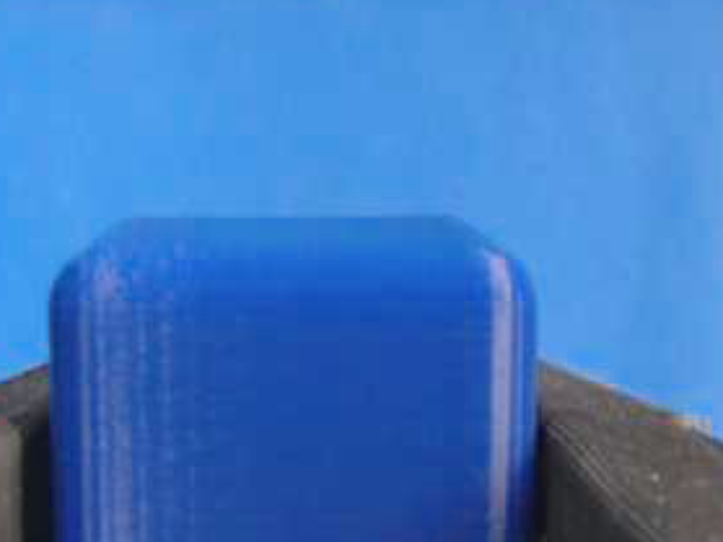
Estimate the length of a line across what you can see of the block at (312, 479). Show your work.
True span ≈ 3.8 cm
Opposite edges: (55, 479), (532, 479)
Span in the image = 532 − 55 = 477 px
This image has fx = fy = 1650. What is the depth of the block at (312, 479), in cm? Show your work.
Depth = focal length × true span / span in the image = 1650 × 3.8 / 477 = 13.1 cm
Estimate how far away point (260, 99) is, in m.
0.359
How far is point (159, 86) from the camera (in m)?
0.359
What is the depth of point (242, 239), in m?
0.129
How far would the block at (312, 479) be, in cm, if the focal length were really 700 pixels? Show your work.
Depth = focal length × true span / span in the image = 700 × 3.8 / 477 = 5.6 cm
